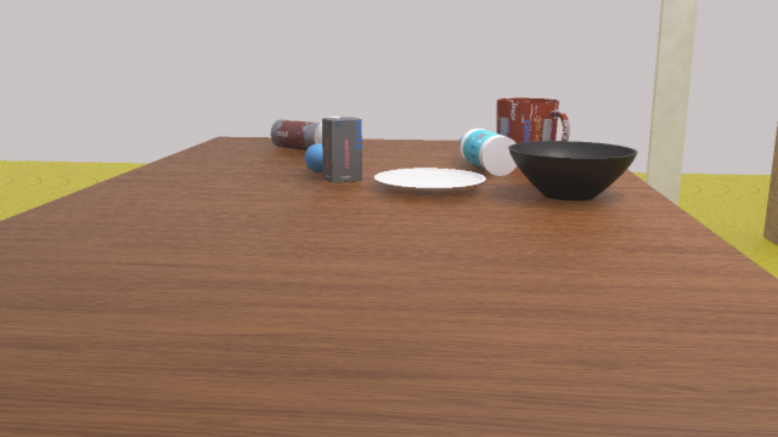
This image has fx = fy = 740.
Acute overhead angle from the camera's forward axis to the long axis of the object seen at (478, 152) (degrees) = 12
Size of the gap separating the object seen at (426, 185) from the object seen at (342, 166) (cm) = 3.2
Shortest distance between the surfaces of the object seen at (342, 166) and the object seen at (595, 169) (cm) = 19.3
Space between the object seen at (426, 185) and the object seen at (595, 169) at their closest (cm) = 4.2
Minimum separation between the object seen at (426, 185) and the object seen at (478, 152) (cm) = 4.9
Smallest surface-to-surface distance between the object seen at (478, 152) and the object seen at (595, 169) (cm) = 7.3
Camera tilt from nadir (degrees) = 77
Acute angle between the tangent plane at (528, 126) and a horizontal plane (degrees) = 88
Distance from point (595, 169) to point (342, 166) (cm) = 32.2
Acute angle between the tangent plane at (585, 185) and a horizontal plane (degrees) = 48
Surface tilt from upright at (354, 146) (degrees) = 0
